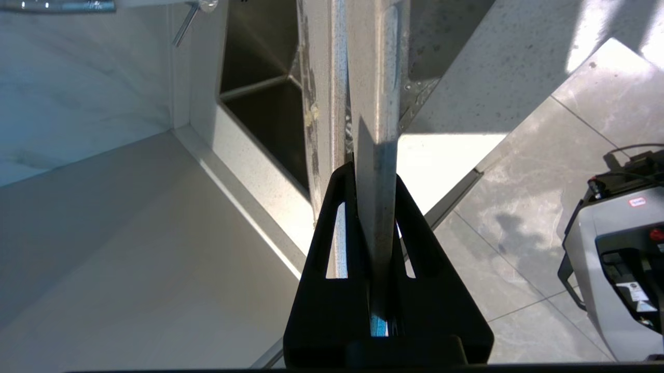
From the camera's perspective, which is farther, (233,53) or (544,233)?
(544,233)

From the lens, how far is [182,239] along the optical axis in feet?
2.367

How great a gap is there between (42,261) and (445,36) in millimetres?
755

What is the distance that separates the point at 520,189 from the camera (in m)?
1.247

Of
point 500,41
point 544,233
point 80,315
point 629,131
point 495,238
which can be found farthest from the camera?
point 495,238

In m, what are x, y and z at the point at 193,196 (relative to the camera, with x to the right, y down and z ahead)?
(-0.329, 0.021, 0.787)

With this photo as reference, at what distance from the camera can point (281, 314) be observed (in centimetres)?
71.4

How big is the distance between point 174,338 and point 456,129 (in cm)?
60.7

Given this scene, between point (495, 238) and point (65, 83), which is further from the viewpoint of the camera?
point (495, 238)

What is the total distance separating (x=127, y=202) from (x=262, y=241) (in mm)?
301

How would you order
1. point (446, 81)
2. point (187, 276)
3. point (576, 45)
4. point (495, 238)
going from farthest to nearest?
point (495, 238), point (187, 276), point (446, 81), point (576, 45)

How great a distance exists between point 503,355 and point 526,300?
421mm

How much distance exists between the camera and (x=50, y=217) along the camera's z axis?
64.7cm

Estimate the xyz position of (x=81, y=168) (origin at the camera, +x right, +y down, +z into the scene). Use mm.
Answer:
(-549, -41, 726)

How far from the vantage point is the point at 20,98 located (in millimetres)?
563

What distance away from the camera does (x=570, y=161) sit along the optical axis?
109.6 centimetres

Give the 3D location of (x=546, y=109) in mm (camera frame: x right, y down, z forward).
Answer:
(701, -258, 1092)

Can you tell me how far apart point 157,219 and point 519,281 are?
1391 mm

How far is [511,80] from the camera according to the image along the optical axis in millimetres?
345

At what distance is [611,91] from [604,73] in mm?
58

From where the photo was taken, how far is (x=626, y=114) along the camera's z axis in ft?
3.135

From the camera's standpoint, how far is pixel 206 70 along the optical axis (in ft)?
2.373

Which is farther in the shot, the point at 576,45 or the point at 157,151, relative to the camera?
the point at 157,151
